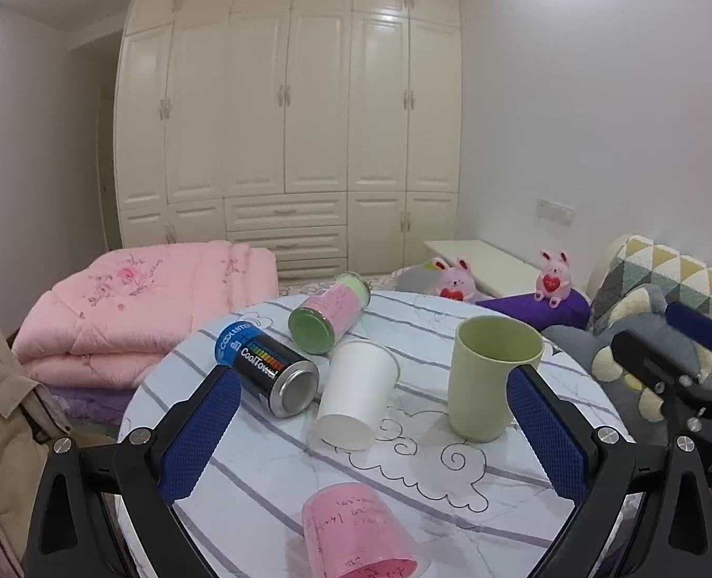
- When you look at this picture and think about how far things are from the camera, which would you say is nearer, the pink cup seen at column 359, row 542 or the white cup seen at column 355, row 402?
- The pink cup.
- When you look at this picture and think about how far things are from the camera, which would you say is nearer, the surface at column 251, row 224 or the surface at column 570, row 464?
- The surface at column 570, row 464.
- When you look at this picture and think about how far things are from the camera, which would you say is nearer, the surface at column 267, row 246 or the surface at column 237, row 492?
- The surface at column 237, row 492.
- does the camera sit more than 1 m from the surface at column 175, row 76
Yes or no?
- Yes.
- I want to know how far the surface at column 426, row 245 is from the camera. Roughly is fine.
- 1.8 m.
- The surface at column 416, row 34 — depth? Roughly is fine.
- 1.6 m.
